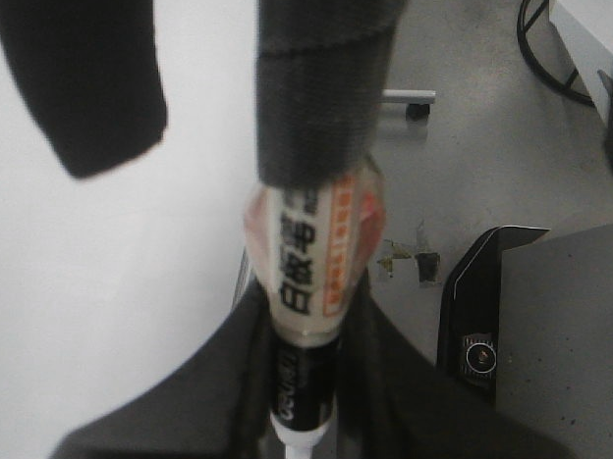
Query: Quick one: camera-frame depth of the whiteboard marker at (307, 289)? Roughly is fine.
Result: 9 cm
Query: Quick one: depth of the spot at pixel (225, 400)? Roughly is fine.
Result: 7 cm
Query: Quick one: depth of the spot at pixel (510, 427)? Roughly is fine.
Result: 7 cm
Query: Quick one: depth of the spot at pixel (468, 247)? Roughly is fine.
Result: 109 cm
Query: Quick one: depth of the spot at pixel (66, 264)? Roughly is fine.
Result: 32 cm
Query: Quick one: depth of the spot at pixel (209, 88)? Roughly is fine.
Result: 38 cm
